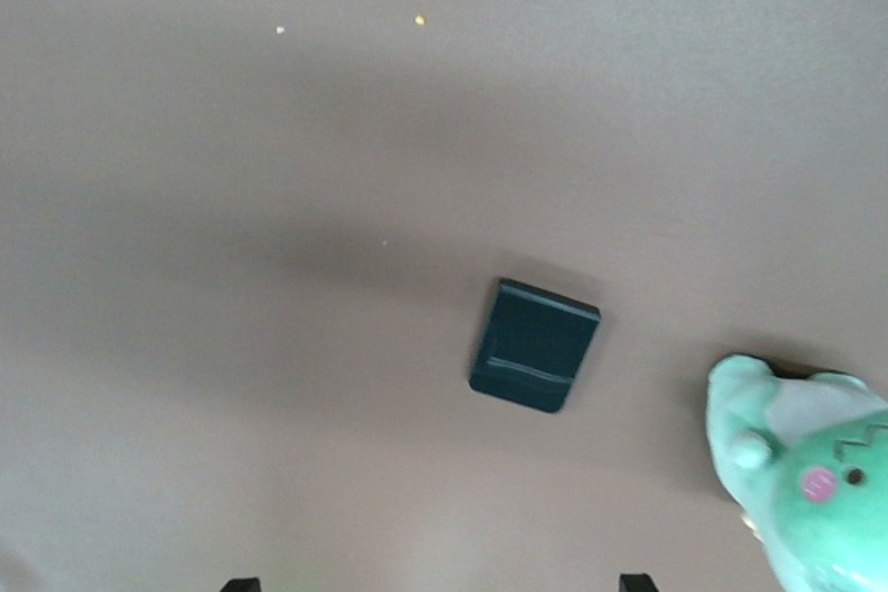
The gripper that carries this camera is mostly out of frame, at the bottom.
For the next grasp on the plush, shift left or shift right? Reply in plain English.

The plush lies to the gripper's right.

